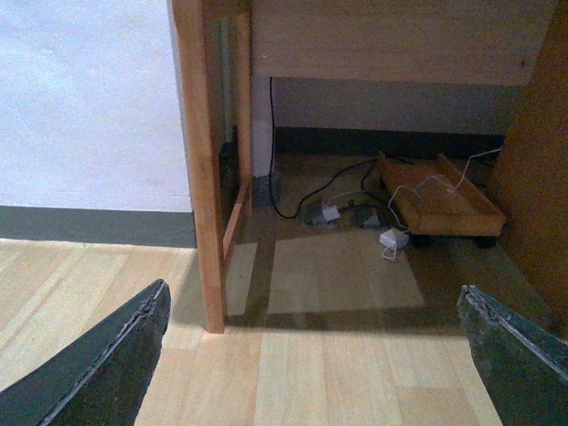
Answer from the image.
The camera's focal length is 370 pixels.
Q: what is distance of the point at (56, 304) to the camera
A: Somewhere near 30.7 in.
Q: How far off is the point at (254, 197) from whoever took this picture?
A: It's about 44.3 in away.
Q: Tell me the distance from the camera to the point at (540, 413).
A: I'd say 2.9 in.
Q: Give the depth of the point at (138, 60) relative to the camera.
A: I'd say 28.5 in.
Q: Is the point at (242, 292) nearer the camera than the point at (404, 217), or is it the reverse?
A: The point at (242, 292) is closer to the camera.
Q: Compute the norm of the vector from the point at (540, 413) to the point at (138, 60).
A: Somewhere around 31.9 in.
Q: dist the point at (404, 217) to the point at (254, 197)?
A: About 17.5 in, straight-line.
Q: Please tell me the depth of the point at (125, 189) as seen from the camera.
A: Its depth is about 34.9 in.
